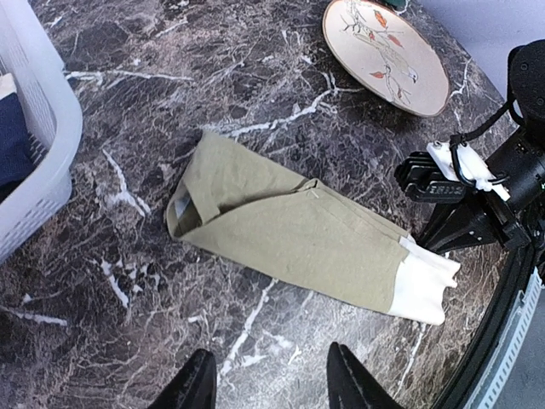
estimated width of the olive cloth: 89 mm
the olive cloth z distance from camera: 232 mm
